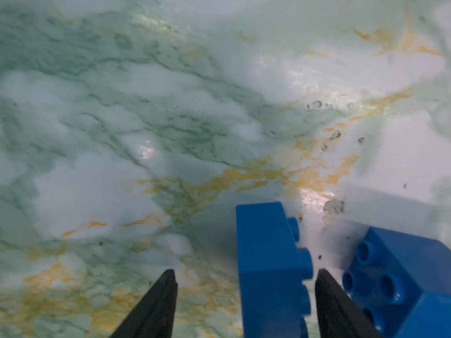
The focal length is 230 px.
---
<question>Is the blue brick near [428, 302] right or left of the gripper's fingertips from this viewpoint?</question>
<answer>right</answer>
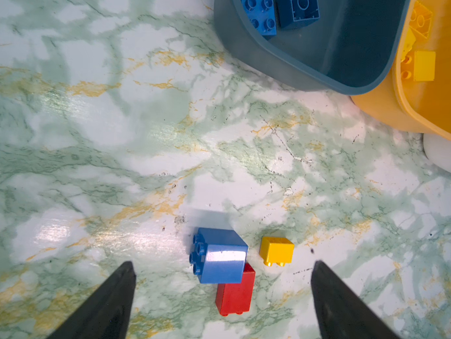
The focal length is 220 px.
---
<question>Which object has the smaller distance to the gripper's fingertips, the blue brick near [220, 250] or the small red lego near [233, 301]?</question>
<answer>the blue brick</answer>
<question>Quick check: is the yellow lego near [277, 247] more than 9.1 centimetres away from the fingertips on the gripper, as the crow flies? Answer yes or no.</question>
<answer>yes</answer>
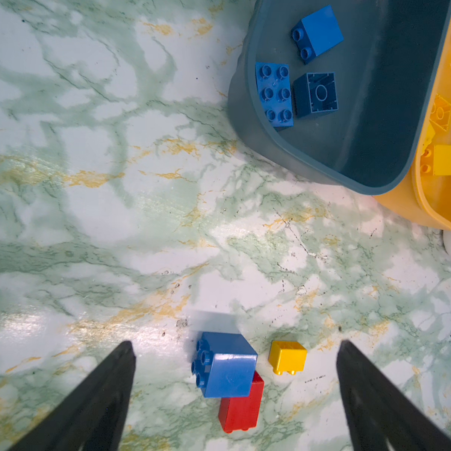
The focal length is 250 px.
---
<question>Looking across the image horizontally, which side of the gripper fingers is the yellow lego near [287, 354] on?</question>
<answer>right</answer>
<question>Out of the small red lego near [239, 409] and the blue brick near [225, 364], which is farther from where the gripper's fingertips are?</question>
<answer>the small red lego</answer>
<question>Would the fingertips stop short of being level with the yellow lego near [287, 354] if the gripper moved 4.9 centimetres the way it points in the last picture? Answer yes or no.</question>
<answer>yes</answer>
